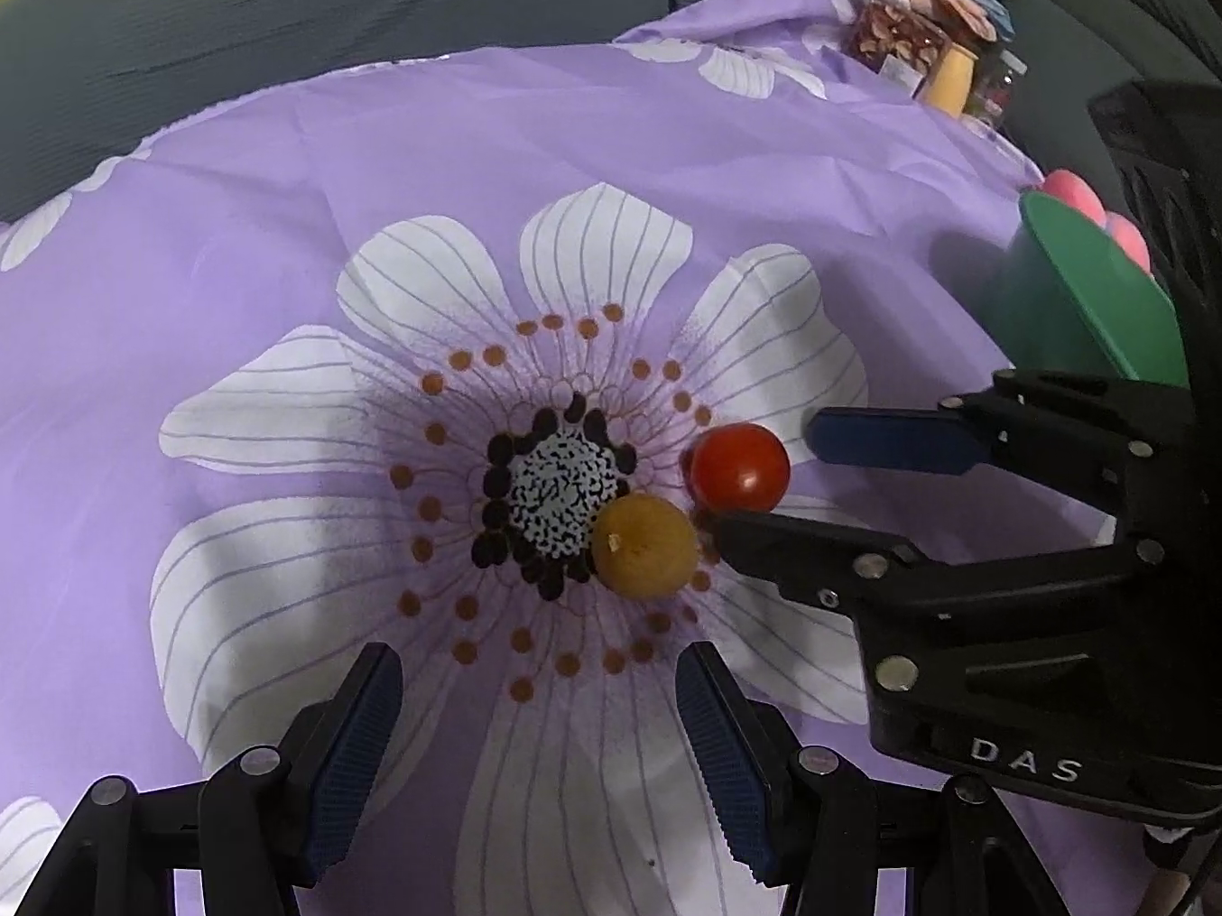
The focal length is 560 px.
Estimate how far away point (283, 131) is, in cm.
24.1
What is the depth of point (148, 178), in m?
0.211
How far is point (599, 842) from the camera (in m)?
0.115
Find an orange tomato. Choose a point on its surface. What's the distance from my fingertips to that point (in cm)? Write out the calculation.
Where the fingertips would meet: at (543, 653), depth ≈ 13.1 cm
Orange tomato: at (644, 546), depth ≈ 13.1 cm
Ahead = object depth − fingertip depth = 13.1 − 13.1 = 0.0 cm
Right of the fingertips ≈ 2.4 cm
Down from the fingertips ≈ -2.6 cm
Straight-line distance = √(ahead² + right² + down²) = √(0.0² + 2.4² + (-2.6)²) = 3.5 cm
